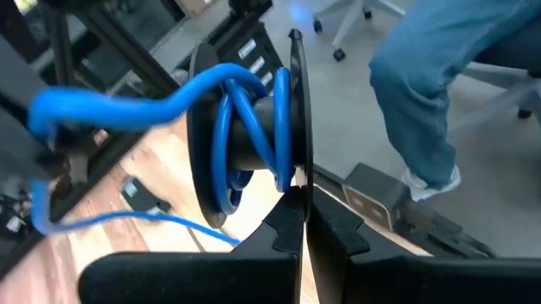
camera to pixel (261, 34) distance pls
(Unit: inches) 23.1 inches
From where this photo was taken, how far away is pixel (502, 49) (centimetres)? 58.7 centimetres
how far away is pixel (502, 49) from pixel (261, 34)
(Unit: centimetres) 51.7 centimetres
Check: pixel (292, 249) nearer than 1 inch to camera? no
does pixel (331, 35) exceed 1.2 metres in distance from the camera yes
